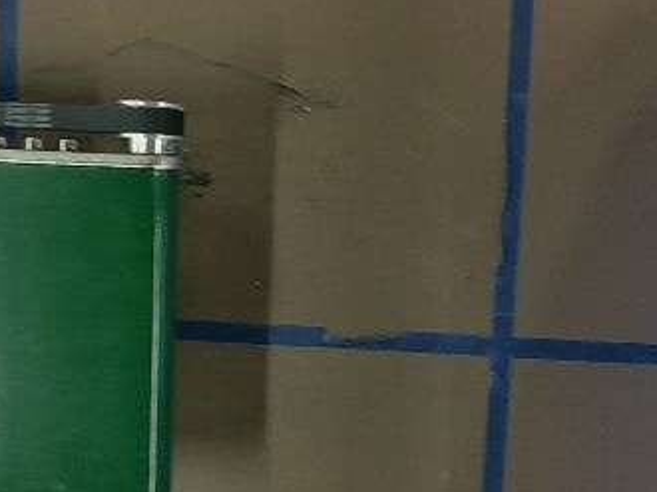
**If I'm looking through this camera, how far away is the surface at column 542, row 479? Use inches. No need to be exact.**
18

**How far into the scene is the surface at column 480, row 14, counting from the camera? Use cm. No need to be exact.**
43

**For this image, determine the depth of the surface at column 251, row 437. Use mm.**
445

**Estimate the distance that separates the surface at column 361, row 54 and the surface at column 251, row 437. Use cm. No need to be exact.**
19

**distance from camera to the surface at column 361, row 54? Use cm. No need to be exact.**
43

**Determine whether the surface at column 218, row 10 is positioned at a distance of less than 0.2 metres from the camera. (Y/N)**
N

